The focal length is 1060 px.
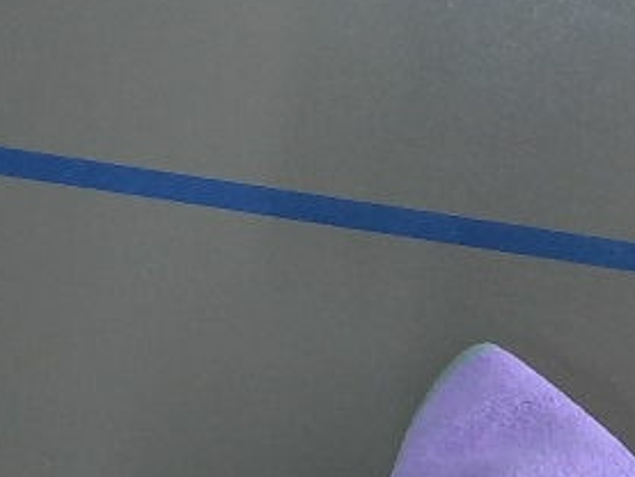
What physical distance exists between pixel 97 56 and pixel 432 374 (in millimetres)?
166

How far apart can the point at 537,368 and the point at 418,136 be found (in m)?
0.091

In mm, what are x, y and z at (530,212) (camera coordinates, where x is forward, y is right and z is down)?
(363, 74, -9)

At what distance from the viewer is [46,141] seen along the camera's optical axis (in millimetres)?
393

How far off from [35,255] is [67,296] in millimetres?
19

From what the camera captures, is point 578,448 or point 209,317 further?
point 209,317

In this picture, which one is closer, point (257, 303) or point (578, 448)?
point (578, 448)

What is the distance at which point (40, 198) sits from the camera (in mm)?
389

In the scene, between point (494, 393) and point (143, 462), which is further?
point (143, 462)

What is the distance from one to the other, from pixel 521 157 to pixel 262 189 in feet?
0.301

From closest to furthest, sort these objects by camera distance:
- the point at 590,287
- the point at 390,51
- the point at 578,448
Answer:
the point at 578,448 < the point at 590,287 < the point at 390,51

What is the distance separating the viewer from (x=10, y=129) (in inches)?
15.55

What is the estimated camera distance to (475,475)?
0.994 feet

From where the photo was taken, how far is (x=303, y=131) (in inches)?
14.94

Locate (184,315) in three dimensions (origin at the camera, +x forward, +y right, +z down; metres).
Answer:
(0.376, -0.045, 0.026)

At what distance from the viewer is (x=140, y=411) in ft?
1.223

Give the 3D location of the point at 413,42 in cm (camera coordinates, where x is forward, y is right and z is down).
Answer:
(37.9, 3.4, -7.1)

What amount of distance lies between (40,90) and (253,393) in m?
0.134

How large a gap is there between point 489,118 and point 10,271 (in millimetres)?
175

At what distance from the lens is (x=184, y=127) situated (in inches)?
15.20

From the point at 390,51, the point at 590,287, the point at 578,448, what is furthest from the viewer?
the point at 390,51

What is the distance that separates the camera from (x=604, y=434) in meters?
0.329

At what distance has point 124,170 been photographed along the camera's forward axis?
1.268 feet
